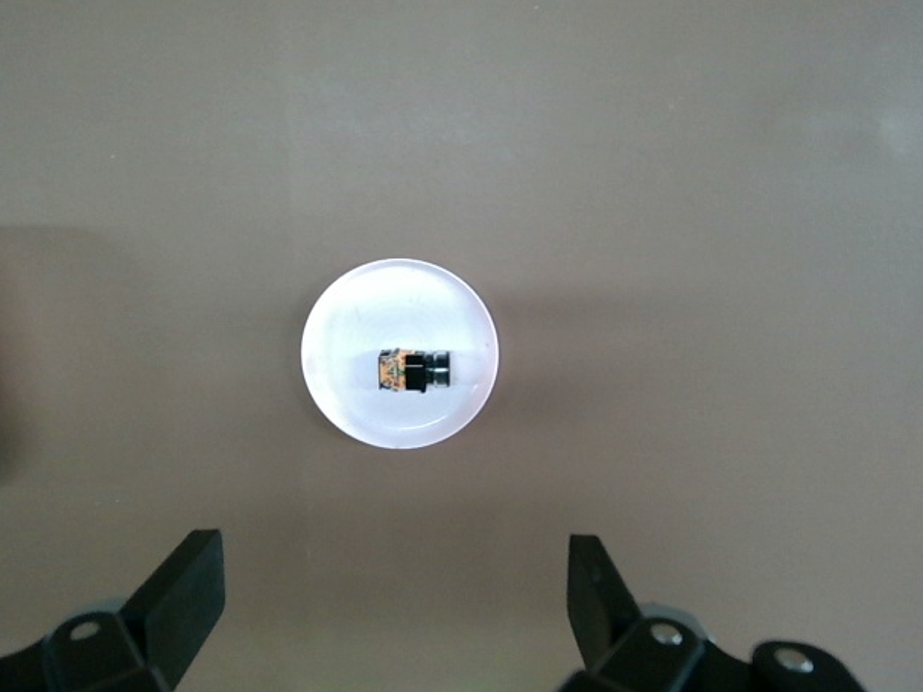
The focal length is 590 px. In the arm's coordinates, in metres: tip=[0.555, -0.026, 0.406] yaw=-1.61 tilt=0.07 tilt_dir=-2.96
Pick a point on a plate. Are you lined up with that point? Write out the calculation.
Plate: pixel (397, 301)
Going straight down, the gripper lands at: (418, 318)
Gap right in the image ≈ -0.020 m
Gap up in the image ≈ 0.016 m
Image right, in the arm's axes = (cos(yaw), sin(yaw)) = (cos(-1.61), sin(-1.61)) = (-0.039, -0.999)
Image up, in the arm's axes = (-sin(yaw), cos(yaw)) = (0.999, -0.039)
Move = gap right × image right + gap up × image up = -0.020 × (-0.039, -0.999) + 0.016 × (0.999, -0.039) = (0.017, 0.019) m
Target = tip + move = (0.555, -0.026) + (0.017, 0.019) = (0.572, -0.007) m
Distance to move = √(0.017² + 0.019²) = 0.025 m
Lined up (within 0.02 m)? 0.025 ≥ 0.02, so no
